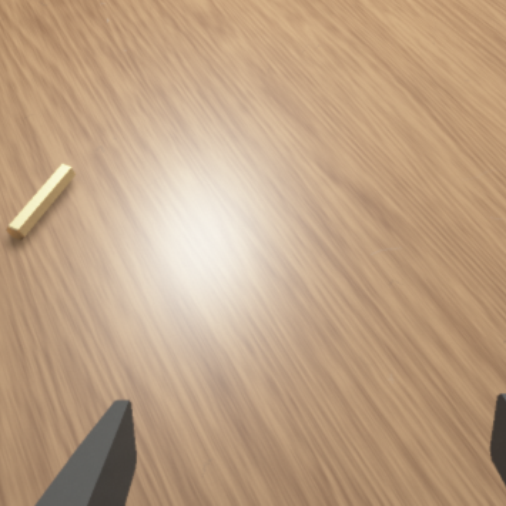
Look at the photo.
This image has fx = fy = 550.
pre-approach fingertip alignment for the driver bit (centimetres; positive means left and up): (+9, +2)
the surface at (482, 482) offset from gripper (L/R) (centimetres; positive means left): -6
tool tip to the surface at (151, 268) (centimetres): 10
